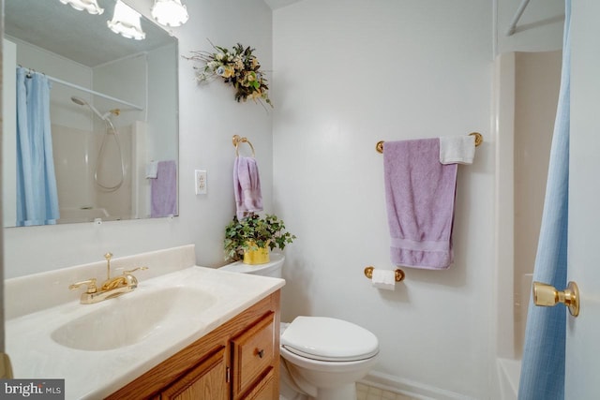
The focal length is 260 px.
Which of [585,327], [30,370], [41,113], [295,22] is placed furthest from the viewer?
[295,22]

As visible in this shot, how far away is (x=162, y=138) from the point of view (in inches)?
45.3

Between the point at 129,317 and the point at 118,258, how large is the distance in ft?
0.76

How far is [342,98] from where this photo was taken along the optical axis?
5.59 feet

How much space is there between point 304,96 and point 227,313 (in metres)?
1.52

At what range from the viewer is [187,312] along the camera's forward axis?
903 mm

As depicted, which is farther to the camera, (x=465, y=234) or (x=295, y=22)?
(x=295, y=22)

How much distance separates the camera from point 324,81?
68.9 inches

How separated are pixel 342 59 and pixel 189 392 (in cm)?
182

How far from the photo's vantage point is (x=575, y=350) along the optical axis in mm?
442

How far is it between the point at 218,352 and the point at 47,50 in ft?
3.45

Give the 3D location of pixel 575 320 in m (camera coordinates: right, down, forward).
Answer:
(0.47, 0.21, 0.45)

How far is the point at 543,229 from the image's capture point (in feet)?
1.98

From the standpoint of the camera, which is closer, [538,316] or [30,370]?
[30,370]

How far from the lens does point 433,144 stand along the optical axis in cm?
143

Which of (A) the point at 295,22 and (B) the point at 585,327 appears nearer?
(B) the point at 585,327

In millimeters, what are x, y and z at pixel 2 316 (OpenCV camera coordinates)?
(-267, 104, 236)

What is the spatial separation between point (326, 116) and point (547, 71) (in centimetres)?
115

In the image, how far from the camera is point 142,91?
1.08m

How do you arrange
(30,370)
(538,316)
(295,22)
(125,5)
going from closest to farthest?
(30,370) → (538,316) → (125,5) → (295,22)

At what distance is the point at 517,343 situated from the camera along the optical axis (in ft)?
4.35

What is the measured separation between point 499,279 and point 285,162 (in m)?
1.41

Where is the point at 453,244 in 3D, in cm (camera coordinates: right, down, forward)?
(85, 25, 146)
